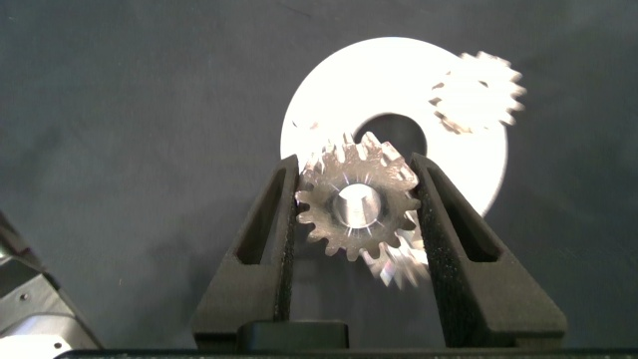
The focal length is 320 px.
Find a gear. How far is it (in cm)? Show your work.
Location: (357, 179)
Opposite edges: (312, 224), (410, 168)
Apparent span = √((410 - 312)² + (224 - 168)²) = 113 px
Real span ≈ 3.6 cm
Distance from the camera = focal length · real span / apparent span = 320 · 3.6 / 113 = 10.2 cm
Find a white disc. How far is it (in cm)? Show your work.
Location: (373, 81)
Opposite edges: (298, 88), (506, 142)
Apparent span = √((506 - 298)² + (142 - 88)²) = 215 px
Real span ≈ 13.5 cm
Distance from the camera = focal length · real span / apparent span = 320 · 13.5 / 215 = 20.1 cm
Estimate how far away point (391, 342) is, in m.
0.232
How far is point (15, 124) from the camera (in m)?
0.245
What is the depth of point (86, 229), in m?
0.251
